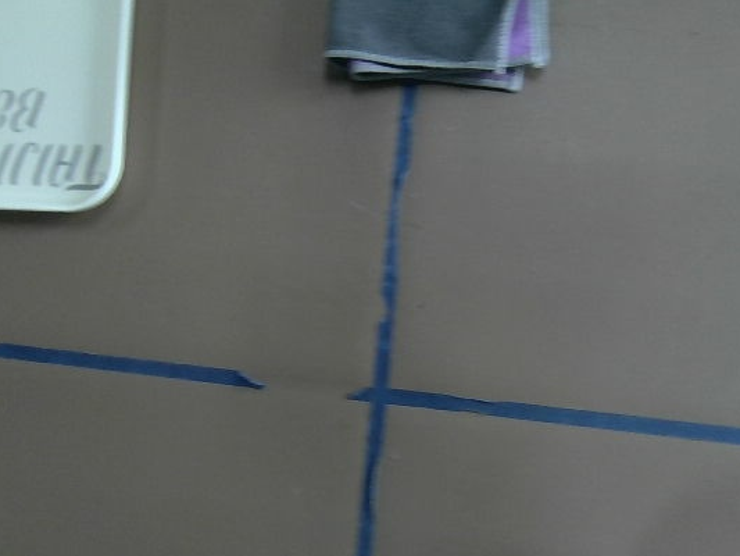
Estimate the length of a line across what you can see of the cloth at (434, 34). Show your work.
Physical size ≈ 13.6 cm
Opposite edges: (329, 34), (547, 34)
Size in pixels = 547 - 329 = 218 px
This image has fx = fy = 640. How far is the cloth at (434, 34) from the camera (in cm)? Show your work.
Depth = focal length * physical size / size in pixels = 640 * 13.6 / 218 = 39.9 cm
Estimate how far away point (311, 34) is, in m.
0.419
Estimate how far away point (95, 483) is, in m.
0.411
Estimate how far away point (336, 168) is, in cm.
41.1
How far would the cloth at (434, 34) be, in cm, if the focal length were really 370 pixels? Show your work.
Depth = focal length * physical size / size in pixels = 370 * 13.6 / 218 = 23.1 cm
